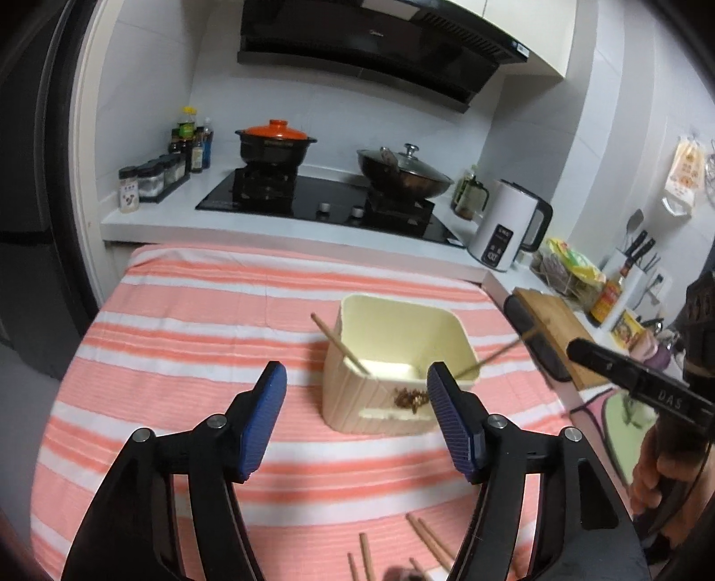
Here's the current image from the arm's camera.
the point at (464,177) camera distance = 106.9 cm
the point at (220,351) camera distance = 35.7 cm
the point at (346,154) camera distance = 100.4 cm
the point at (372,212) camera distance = 79.5 cm
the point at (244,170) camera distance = 69.1 cm
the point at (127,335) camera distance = 31.7 cm
